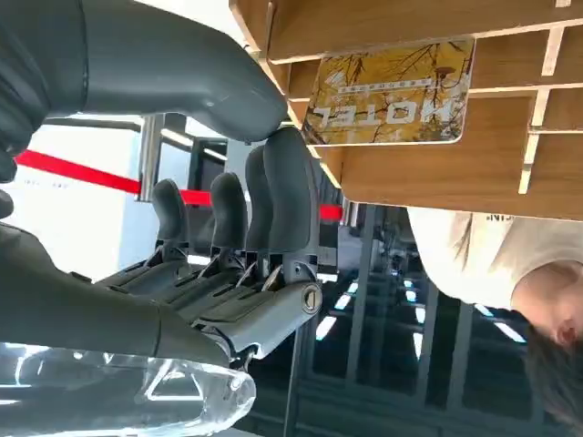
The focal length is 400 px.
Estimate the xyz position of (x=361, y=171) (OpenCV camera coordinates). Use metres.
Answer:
(0.042, -0.028, 0.237)

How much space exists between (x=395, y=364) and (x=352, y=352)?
0.368 m

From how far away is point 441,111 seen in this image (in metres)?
0.121

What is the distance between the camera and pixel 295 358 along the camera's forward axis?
3538 mm

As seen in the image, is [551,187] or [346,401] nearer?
[551,187]

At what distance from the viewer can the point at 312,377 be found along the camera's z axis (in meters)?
3.477

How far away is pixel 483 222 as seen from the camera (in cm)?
71.1

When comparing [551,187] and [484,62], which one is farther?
[551,187]

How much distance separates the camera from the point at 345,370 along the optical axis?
3.437 m

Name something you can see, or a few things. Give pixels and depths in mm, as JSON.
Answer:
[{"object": "yellow card", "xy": [389, 92], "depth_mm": 133}, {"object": "wooden divided box", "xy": [439, 183], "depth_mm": 216}]

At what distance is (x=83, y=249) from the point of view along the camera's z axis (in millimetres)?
3081

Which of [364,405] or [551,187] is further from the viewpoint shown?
[364,405]

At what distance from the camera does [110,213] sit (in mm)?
3131

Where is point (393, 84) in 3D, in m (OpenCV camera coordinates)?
(0.034, -0.045, 0.134)

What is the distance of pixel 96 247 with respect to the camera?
3.090 metres

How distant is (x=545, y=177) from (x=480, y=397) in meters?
3.546

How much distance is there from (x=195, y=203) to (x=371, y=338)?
252.9cm
